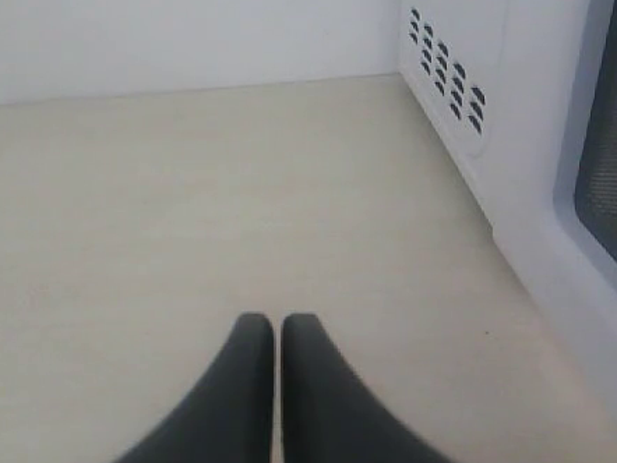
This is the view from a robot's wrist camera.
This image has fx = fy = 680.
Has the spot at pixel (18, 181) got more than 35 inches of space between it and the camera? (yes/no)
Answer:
No.
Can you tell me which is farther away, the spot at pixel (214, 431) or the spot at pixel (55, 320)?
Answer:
The spot at pixel (55, 320).
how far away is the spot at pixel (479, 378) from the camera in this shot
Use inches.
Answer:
Approx. 13.9 inches.
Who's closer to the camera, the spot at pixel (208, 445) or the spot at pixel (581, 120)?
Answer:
The spot at pixel (208, 445).
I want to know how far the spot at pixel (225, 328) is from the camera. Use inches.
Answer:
Approx. 15.2 inches.
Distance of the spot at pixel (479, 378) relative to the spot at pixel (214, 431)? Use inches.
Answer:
Approx. 11.7 inches.
